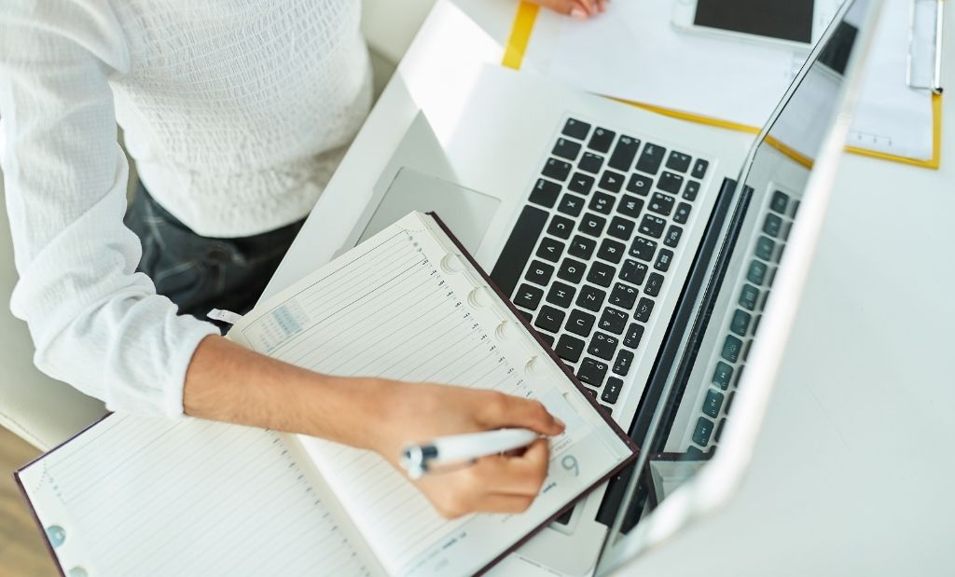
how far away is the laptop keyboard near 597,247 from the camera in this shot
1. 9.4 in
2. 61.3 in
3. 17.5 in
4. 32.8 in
4

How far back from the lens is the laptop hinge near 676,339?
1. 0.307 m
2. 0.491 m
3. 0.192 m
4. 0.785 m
4

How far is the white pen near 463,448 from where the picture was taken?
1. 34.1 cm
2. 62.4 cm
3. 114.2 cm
2

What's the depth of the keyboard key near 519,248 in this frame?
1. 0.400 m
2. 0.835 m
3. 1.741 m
2

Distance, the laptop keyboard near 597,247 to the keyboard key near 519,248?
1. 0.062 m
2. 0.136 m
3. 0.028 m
1

